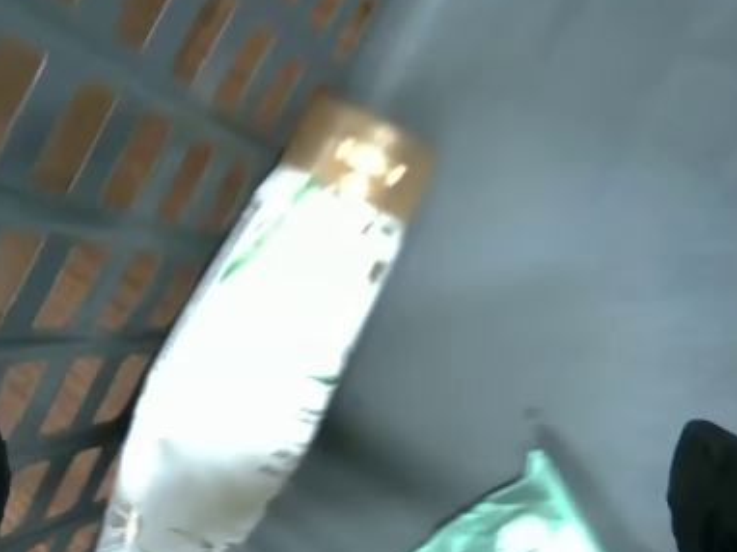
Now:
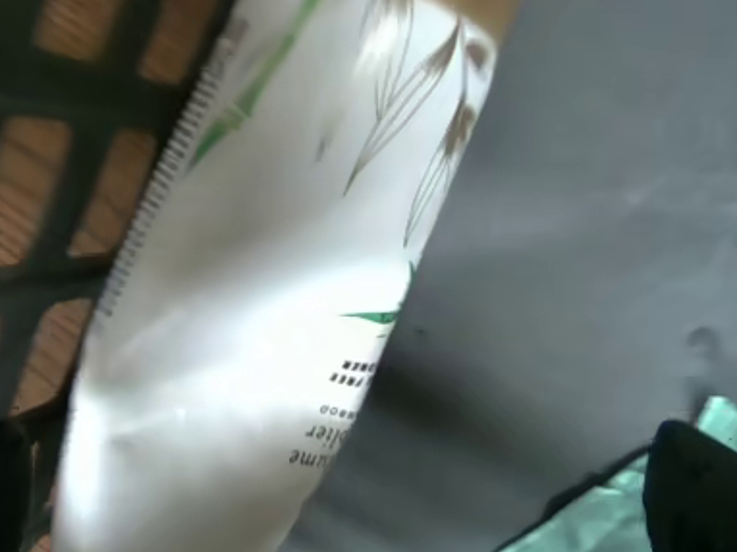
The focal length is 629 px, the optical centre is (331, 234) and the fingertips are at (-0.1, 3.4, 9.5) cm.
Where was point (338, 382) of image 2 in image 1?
[299, 421]
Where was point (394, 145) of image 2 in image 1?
[338, 278]
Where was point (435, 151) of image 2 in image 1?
[363, 283]
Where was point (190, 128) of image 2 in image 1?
[221, 260]
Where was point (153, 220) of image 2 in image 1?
[196, 306]
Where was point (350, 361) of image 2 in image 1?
[306, 407]
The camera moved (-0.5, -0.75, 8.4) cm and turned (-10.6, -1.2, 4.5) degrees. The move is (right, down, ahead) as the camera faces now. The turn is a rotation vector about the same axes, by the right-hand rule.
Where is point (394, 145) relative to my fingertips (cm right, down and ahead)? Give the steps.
Match in image 1: (338, 278)
Lens distortion: small
Corrected for the turn = (338, 278) rotated by (10.6, 1.2, -4.5) degrees = (350, 160)
Disparity in x = 350 - 394 = -44 px
Pixels from centre = 350 - 331 = 19 px
Depth = (focal length * move right - pixels from centre * move ahead) / disparity = (629 * (-0.5) - 19 * 8.4) / (-44) = (-314.5 - 159.6) / (-44) = -474.1 / (-44) = 10.8 cm
Right of the camera = (x - centre x) * depth / focal length = (394 - 331) * 10.8 / 629 = 1.1 cm
Down from the camera = (y - centre y) * depth / focal length = (145 - 234) * 10.8 / 629 = -1.5 cm
From the fingertips = (right, down, depth) - fingertips = (1.1, -1.5, 10.8) - (-0.1, 3.4, 9.5) = (1.2, -4.9, 1.3) cm
If I closed now, would that point be between the fingertips? no
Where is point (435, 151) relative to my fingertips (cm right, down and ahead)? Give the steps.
Match in image 1: (363, 283)
Lens distortion: small
Corrected for the turn = (363, 283) rotated by (10.6, 1.2, -4.5) degrees = (376, 163)
Disparity in x = 376 - 435 = -59 px
Pixels from centre = 376 - 331 = 45 px
Depth = (focal length * move right - pixels from centre * move ahead) / disparity = (629 * (-0.5) - 45 * 8.4) / (-59) = (-314.5 - 378) / (-59) = -692.5 / (-59) = 11.7 cm
Right of the camera = (x - centre x) * depth / focal length = (435 - 331) * 11.7 / 629 = 1.9 cm
Down from the camera = (y - centre y) * depth / focal length = (151 - 234) * 11.7 / 629 = -1.5 cm
From the fingertips = (right, down, depth) - fingertips = (1.9, -1.5, 11.7) - (-0.1, 3.4, 9.5) = (2.0, -4.9, 2.2) cm
If I closed now, would that point be between the fingertips? no
